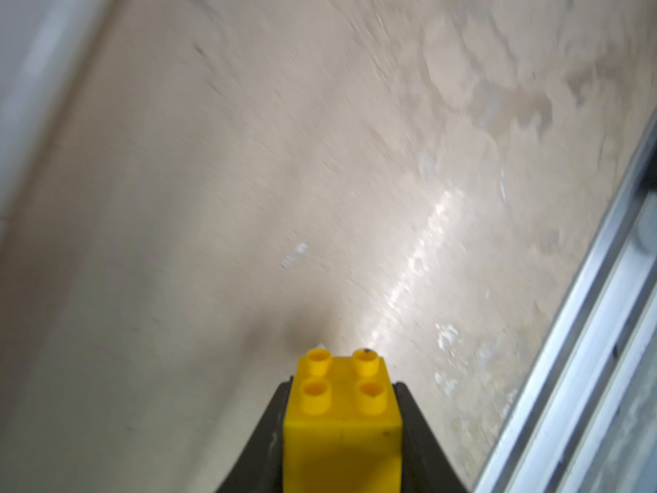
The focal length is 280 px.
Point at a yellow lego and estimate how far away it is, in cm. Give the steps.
Location: (341, 424)
Opposite edges: (283, 423), (402, 423)
Span in pixels = 402 - 283 = 119 px
Real span ~ 3.0 cm
Distance = focal length * real span / span in pixels = 280 * 3.0 / 119 = 7.1 cm
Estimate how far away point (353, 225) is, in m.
0.142
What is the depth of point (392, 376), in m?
0.147
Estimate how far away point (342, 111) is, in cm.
13.9
